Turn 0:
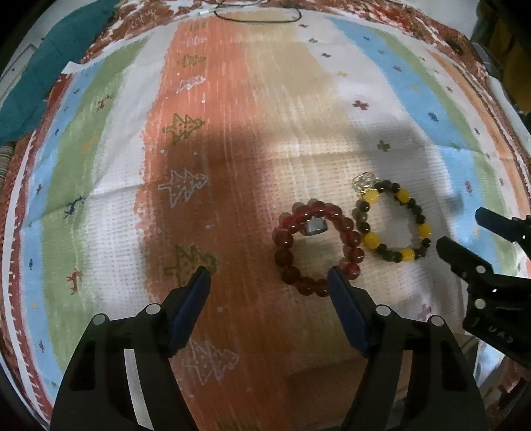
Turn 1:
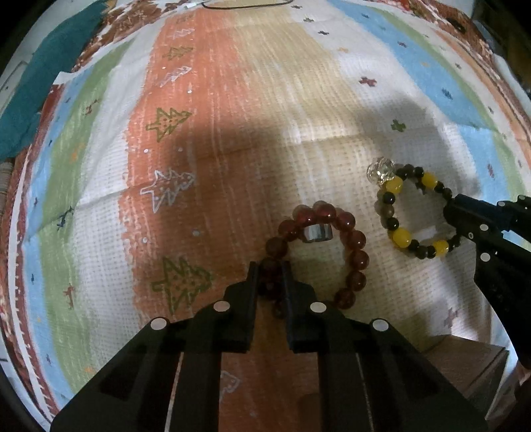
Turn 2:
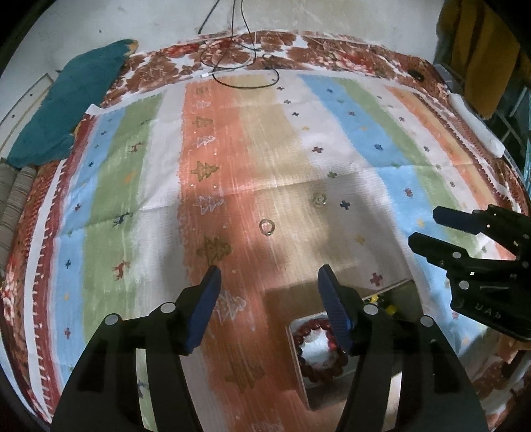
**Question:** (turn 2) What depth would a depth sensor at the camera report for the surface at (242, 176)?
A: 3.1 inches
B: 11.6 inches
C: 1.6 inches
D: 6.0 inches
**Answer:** B

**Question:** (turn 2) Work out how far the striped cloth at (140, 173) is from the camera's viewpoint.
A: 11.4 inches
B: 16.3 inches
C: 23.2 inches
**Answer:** A

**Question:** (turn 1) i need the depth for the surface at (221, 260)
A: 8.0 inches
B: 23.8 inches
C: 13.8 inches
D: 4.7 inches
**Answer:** D

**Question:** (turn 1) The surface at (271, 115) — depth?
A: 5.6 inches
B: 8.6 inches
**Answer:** A

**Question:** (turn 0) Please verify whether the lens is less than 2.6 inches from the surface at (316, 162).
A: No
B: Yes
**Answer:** A

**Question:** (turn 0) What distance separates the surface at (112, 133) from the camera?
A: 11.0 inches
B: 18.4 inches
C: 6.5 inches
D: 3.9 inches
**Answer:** C

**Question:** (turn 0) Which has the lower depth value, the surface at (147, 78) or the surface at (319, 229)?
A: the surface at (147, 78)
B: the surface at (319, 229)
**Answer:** B

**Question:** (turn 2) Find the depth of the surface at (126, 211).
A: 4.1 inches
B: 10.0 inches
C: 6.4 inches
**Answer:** B

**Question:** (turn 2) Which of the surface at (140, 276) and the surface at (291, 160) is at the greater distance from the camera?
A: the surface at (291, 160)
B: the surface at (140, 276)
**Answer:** A

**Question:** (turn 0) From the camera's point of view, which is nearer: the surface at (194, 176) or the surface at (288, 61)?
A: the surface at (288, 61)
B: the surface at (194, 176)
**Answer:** B

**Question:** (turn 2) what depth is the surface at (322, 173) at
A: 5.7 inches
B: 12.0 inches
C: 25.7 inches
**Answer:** B

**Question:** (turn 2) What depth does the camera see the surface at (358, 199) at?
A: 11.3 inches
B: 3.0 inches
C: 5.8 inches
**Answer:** A

